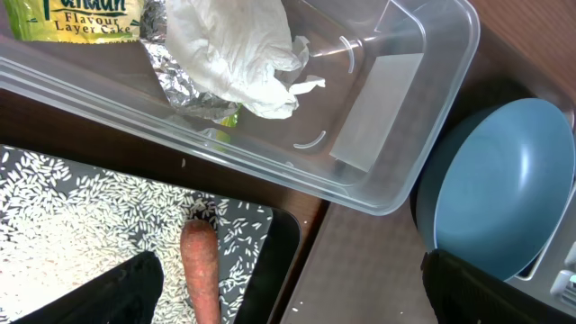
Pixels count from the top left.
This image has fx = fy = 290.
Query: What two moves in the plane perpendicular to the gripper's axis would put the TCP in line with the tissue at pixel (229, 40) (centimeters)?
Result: 3.1 to the left, 6.3 up
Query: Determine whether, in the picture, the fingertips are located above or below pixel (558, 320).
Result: above
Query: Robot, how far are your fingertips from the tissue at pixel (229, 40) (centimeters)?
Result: 11.8
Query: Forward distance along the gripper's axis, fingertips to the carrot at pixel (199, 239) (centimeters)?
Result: 9.4
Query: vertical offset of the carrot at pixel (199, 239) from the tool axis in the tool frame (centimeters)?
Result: 7.1 down
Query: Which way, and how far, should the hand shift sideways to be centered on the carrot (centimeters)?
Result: 6.5 to the left
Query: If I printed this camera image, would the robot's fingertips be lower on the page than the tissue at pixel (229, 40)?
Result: yes
